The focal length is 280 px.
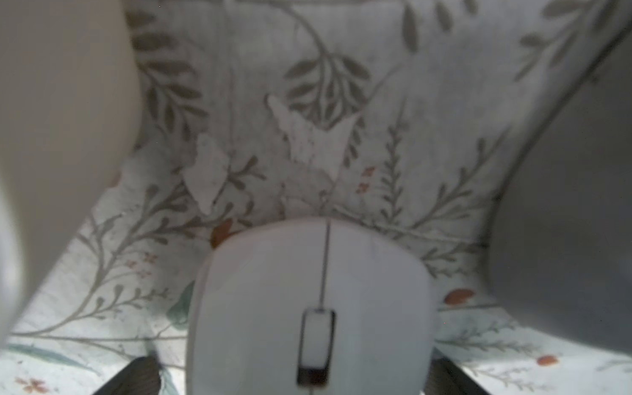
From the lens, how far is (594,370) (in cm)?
10.4

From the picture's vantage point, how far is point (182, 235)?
0.072 m

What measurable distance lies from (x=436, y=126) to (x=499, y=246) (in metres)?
0.032

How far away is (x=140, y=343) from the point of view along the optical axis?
0.089 metres

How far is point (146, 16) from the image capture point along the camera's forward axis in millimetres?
51

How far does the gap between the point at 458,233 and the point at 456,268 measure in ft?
0.037

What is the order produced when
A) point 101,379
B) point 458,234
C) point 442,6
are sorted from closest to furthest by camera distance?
1. point 442,6
2. point 458,234
3. point 101,379

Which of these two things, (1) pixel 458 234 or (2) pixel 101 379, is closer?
(1) pixel 458 234

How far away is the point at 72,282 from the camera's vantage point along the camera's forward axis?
0.077 meters

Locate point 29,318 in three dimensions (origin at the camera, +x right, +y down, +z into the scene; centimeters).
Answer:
(-9.0, 3.6, 8.2)

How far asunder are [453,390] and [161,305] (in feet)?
0.292

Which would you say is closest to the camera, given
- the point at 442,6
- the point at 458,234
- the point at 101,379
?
the point at 442,6

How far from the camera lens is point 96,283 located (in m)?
0.077

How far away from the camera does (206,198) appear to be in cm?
6.7

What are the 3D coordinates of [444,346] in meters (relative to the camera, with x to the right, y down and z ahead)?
(0.042, 0.046, 0.095)

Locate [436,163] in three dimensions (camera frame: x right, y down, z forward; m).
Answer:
(0.026, -0.007, 0.066)

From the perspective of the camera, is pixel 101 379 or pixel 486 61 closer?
pixel 486 61

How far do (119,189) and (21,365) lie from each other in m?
0.087

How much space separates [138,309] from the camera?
8.2 cm

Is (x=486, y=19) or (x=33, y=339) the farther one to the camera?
(x=33, y=339)

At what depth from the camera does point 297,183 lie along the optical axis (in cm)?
6.7

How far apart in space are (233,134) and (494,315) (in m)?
0.090

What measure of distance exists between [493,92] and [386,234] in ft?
0.117
